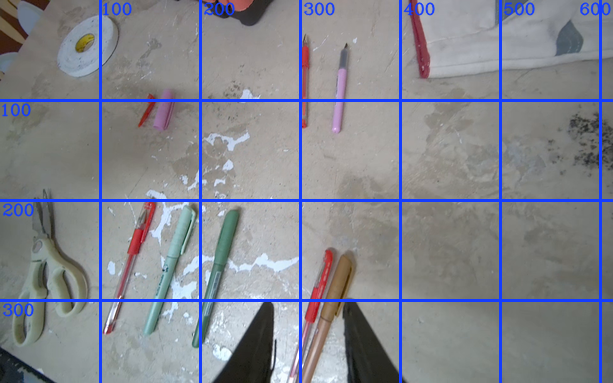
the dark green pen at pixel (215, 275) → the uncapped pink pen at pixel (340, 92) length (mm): 244
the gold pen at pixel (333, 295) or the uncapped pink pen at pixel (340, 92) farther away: uncapped pink pen
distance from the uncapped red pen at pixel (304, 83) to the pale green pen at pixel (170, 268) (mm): 267
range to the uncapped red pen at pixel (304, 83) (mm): 283
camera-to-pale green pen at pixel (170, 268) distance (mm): 248
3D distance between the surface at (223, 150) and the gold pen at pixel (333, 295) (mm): 215
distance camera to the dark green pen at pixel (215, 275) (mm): 234
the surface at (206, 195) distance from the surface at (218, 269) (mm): 91
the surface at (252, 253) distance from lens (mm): 244
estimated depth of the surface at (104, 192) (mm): 308
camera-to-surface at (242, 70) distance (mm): 317
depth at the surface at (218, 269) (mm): 236
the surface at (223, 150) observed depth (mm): 287
